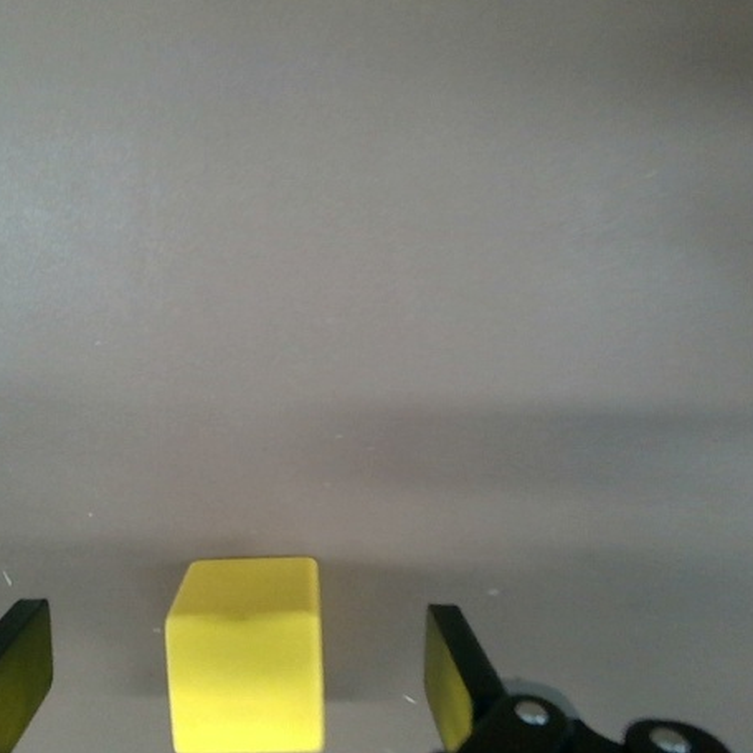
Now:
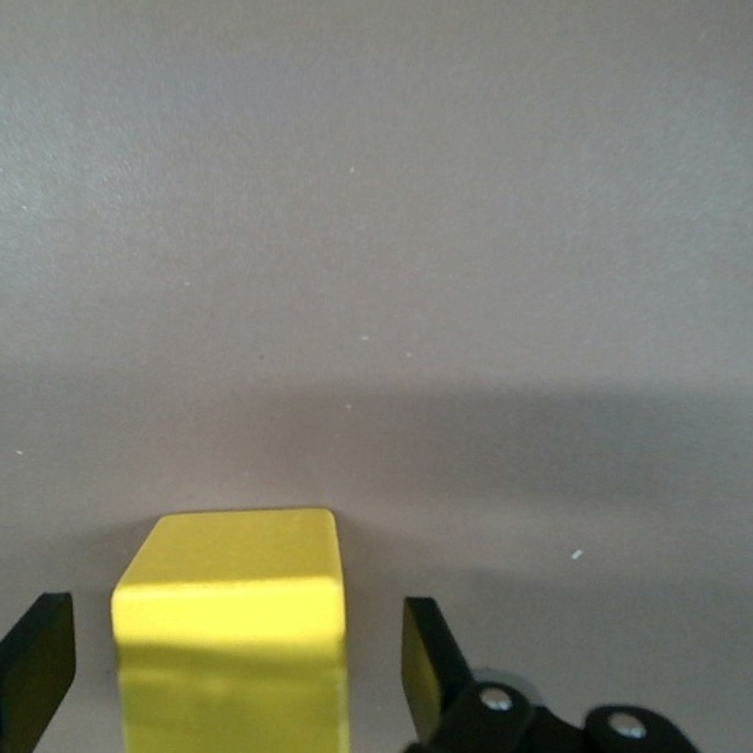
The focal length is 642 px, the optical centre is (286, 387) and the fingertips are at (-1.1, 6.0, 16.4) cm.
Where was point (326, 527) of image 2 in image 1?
[308, 571]
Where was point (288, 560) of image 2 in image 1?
[280, 597]
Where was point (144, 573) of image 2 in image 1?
[185, 606]
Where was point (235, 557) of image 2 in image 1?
[245, 594]
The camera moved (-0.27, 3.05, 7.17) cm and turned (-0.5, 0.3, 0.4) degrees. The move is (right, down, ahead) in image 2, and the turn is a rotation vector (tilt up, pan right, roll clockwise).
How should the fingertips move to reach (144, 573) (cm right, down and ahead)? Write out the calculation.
In image 1: (185, 606)
Lens distortion: small
With the camera's turn undone = (185, 606) rotated by (0.5, -0.3, -0.4) degrees = (183, 601)
Parallax in x = 183 - 144 = 39 px
Pixels from centre = 183 - 286 = -103 px
Depth = (focal length * move right - pixels from centre * move ahead) / parallax = (642 * (-0.27) - (-103) * 7.17) / 39 = (-173.34 - (-738.51)) / 39 = 565.17 / 39 = 14.5 cm
Right of the camera = (x - centre x) * depth / focal length = (144 - 286) * 14.5 / 642 = -3.2 cm
Down from the camera = (y - centre y) * depth / focal length = (573 - 387) * 14.5 / 642 = 4.2 cm
From the fingertips = (right, down, depth) - fingertips = (-3.2, 4.2, 14.5) - (-1.1, 6.0, 16.4) = (-2.1, -1.8, -1.9) cm
Is that point where the fingertips would close? no
